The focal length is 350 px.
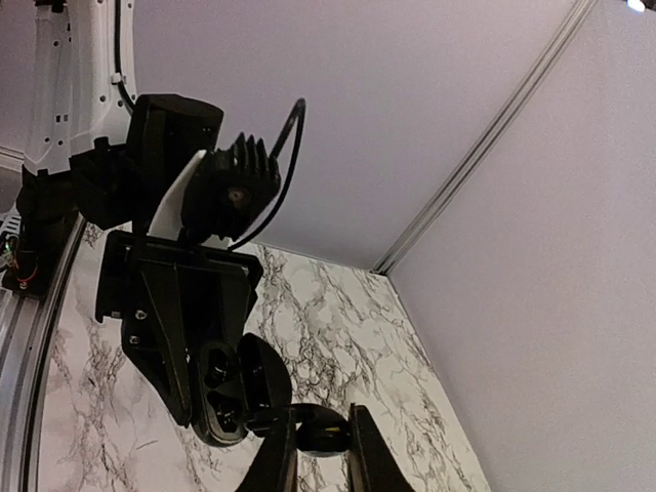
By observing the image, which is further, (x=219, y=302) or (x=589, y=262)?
(x=589, y=262)

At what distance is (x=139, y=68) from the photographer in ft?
1.589

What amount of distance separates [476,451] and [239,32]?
34.83 inches

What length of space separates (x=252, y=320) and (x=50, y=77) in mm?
451

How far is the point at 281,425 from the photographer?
0.262ft

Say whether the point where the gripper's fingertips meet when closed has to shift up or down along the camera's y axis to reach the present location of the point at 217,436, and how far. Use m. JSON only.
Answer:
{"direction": "down", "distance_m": 0.027}

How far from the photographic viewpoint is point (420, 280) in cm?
85.1

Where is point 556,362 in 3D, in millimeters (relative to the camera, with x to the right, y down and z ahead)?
(424, 213, 510)

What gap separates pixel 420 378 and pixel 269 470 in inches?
26.81

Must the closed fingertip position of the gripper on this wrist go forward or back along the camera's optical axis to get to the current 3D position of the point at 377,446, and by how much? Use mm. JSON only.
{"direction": "back", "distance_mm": 23}

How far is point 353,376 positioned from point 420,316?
0.310m

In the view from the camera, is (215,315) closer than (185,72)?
Yes

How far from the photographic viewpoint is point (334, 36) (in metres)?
0.544

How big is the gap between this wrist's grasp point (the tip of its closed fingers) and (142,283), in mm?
120

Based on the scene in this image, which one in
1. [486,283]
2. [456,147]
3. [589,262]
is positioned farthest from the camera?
[456,147]

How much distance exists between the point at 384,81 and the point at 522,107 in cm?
36.2

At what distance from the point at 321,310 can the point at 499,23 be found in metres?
0.714

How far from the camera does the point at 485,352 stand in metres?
0.644

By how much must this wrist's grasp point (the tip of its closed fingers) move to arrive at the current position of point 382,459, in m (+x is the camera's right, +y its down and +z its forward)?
(0.013, -0.005, -0.028)

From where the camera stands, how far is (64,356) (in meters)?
0.331

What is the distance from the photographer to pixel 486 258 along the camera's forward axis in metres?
0.705

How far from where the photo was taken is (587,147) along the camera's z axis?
0.543m

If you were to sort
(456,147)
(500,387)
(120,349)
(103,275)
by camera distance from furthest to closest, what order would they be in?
(456,147), (500,387), (120,349), (103,275)

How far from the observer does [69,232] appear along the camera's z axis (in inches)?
18.08

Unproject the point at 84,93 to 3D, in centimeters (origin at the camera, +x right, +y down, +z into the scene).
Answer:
(-20.5, -13.1, 24.3)

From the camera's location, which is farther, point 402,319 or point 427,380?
point 402,319

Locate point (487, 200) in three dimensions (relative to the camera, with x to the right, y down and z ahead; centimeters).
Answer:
(38.3, -9.8, 74.1)
